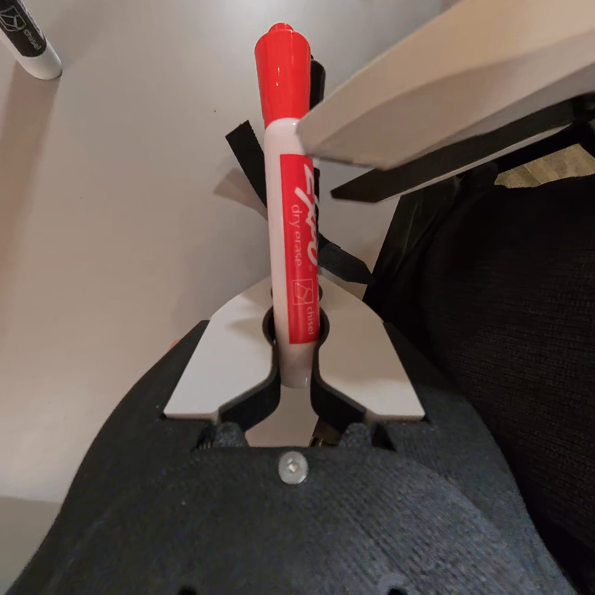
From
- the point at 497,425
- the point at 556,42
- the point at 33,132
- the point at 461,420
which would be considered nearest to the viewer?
the point at 556,42

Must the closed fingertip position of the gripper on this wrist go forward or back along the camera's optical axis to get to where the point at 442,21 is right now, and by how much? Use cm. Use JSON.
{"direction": "back", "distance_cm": 10.5}

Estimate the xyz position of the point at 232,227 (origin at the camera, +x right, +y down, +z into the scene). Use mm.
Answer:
(-48, -51, 184)

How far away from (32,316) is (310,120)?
0.188 meters

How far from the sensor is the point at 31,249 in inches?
5.63

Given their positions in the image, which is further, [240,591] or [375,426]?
[375,426]

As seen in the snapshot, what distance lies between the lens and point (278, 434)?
21.0 cm

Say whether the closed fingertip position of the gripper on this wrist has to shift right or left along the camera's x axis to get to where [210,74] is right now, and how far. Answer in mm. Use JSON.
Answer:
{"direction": "left", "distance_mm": 58}

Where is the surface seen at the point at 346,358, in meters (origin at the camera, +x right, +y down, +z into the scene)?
(0.016, 0.019, 0.079)

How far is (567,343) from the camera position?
194 millimetres

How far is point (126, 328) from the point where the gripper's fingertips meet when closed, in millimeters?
116

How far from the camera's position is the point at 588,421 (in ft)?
0.592

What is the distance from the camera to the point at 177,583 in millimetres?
37

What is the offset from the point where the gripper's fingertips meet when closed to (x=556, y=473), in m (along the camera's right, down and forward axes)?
(0.199, 0.143, 0.045)

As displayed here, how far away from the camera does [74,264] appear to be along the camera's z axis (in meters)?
0.151

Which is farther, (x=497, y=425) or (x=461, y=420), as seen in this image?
(x=497, y=425)

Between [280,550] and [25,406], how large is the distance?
0.192 m

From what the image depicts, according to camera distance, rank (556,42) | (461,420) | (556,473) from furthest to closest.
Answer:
1. (556,473)
2. (461,420)
3. (556,42)

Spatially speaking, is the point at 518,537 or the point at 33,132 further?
the point at 33,132

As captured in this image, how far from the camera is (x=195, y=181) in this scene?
0.564ft

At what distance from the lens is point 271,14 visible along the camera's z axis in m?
0.181

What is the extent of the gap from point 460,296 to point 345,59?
0.792 ft

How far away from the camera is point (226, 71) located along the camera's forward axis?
0.173 m

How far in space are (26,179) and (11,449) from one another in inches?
6.14

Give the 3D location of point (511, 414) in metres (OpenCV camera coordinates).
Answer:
(0.185, 0.101, 0.215)

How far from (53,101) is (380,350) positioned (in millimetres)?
218

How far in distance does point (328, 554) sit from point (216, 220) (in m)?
0.181
